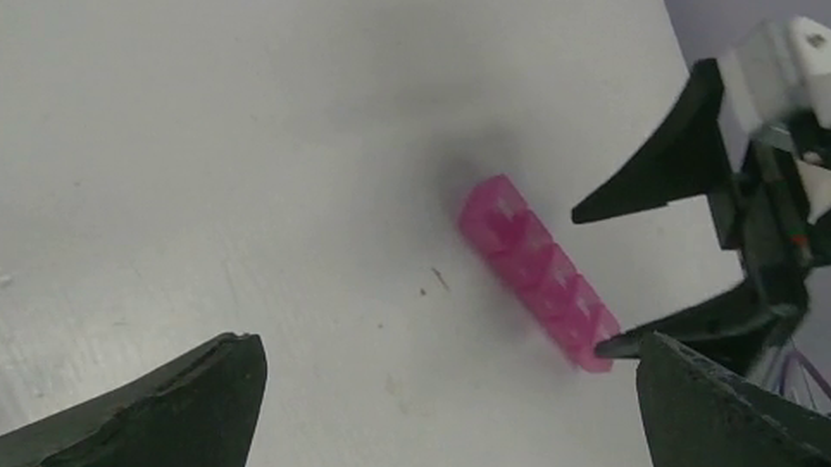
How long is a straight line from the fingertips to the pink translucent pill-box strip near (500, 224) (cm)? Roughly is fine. About 23 centimeters.
